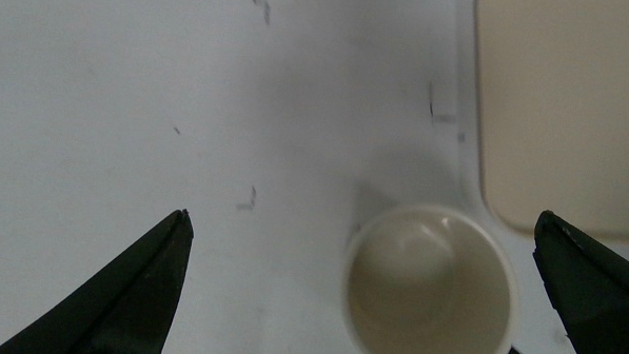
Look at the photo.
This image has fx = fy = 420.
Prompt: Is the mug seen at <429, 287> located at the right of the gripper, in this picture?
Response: Yes

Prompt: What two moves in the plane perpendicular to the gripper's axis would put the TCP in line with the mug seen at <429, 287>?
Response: Right: 7.1 cm, down: 17.4 cm

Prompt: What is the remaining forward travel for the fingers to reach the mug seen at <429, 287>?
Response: 11.9 cm

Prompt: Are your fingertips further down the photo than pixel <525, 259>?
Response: No

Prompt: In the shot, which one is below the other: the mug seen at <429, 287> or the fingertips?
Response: The mug seen at <429, 287>

